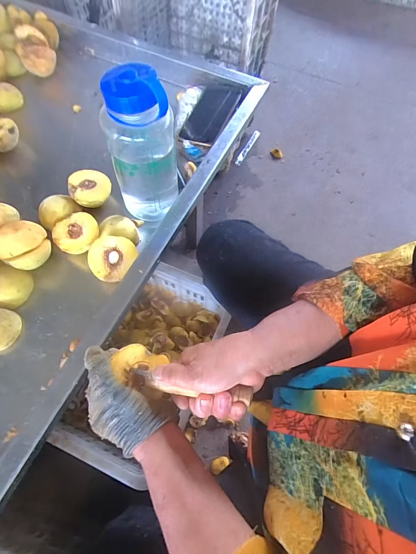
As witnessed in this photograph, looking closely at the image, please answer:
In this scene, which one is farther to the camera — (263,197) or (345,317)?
(263,197)

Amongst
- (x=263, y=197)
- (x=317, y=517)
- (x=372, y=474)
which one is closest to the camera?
(x=372, y=474)

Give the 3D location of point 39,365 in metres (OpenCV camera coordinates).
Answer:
(-0.224, 0.118, 0.398)

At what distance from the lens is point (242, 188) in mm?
1047

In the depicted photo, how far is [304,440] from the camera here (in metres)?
0.28

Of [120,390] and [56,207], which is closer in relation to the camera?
[120,390]

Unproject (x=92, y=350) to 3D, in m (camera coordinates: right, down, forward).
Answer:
(-0.124, 0.079, 0.320)

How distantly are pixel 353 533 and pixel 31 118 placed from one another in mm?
812

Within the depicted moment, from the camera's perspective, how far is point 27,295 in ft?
1.41

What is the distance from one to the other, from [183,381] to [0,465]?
0.693 ft

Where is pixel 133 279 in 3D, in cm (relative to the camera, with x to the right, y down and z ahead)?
(-10.1, 0.3, 40.4)

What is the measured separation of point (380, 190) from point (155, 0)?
37.29 inches

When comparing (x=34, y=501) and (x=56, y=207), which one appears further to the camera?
(x=34, y=501)

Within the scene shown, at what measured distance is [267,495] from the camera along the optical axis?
11.24 inches

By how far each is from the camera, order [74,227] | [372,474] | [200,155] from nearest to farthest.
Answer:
[372,474] → [74,227] → [200,155]

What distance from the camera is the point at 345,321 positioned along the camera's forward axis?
28.8 centimetres

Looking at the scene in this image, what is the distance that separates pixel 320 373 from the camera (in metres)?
0.28

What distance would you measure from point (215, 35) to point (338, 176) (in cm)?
61.4

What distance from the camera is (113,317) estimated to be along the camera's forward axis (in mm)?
380

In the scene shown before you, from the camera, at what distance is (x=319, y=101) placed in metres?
1.27

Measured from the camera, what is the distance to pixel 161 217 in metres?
0.49

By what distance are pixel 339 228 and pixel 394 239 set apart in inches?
7.10

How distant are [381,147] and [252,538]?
4.258 feet
